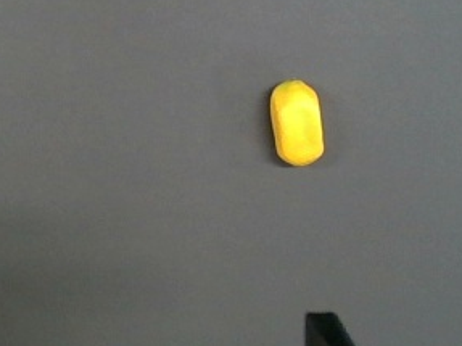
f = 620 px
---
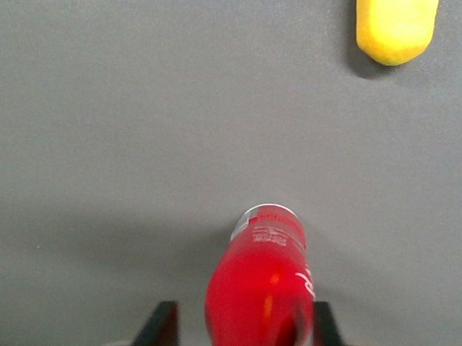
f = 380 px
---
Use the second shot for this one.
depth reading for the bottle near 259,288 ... 15 centimetres
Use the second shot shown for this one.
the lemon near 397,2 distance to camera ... 21 centimetres
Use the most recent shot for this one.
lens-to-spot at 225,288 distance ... 16 centimetres
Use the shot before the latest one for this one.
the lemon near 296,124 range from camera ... 59 centimetres
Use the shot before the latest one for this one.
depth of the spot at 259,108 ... 63 centimetres
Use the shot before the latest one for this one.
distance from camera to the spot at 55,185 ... 62 centimetres
